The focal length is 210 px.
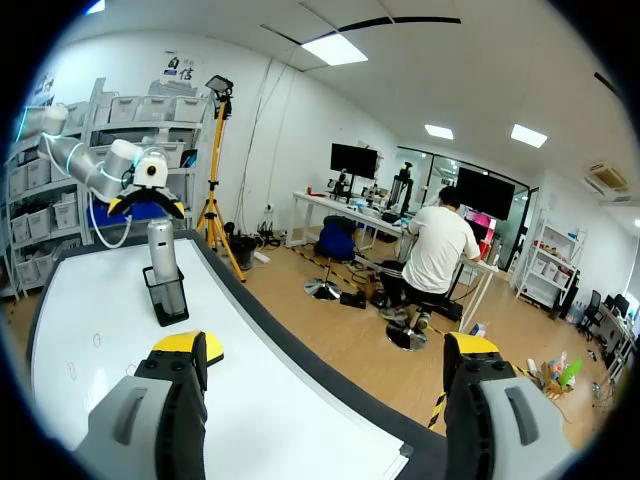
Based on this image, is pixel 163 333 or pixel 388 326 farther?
pixel 388 326

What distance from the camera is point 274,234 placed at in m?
3.148

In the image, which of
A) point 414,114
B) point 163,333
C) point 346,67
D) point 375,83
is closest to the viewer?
point 163,333

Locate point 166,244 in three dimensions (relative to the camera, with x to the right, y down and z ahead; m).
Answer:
(-0.277, -0.001, 0.293)

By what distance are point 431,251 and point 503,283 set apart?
3.551 m

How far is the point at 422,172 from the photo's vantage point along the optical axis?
5134 millimetres

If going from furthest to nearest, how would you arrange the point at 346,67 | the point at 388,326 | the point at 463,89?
1. the point at 346,67
2. the point at 463,89
3. the point at 388,326

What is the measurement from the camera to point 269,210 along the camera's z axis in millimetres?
3028

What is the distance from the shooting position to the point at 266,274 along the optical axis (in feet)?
6.853

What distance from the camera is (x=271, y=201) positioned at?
302.3 centimetres

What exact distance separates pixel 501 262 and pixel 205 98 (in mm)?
5975

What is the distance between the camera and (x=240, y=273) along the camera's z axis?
1.835 m

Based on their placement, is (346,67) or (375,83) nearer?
(346,67)

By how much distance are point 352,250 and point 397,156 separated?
4.920 m

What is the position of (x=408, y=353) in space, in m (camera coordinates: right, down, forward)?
(0.627, 0.818, 1.350)

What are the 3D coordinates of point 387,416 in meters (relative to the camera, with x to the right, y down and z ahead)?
(0.097, 0.269, 0.238)

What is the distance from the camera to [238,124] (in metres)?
2.184

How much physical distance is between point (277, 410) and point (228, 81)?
195.6cm

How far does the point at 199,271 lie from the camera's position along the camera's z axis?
51.1 centimetres

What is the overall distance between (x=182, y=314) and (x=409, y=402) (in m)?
1.280

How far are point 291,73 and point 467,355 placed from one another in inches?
137.88

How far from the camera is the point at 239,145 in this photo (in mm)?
2317

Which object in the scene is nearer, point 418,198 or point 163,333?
point 163,333
